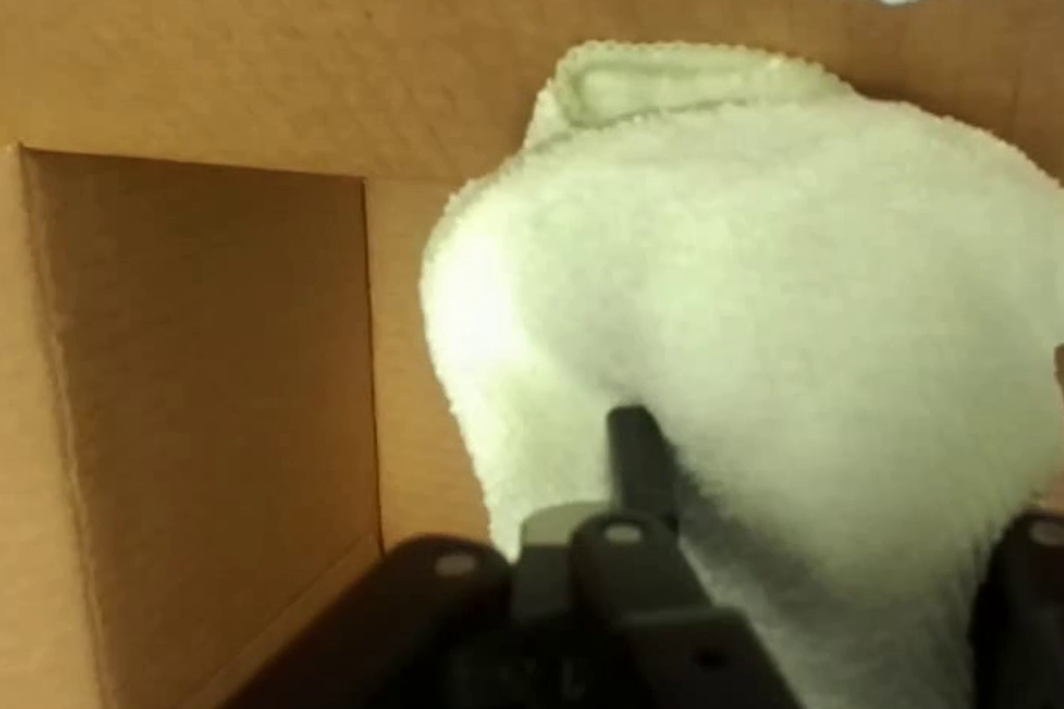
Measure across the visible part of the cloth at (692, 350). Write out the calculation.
True size ~ 9.5 cm
Edges: (427, 247), (1042, 487)
Apparent size = sqrt((1042 - 427)**2 + (487 - 247)**2) = 660 px
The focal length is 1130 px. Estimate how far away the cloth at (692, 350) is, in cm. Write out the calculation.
Distance = focal length * true size / apparent size = 1130 * 9.5 / 660 = 16.3 cm
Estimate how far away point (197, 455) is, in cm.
36.5
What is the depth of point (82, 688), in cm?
33.2
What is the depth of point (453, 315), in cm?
17.3
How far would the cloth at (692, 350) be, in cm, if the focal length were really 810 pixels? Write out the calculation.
Distance = focal length * true size / apparent size = 810 * 9.5 / 660 = 11.7 cm
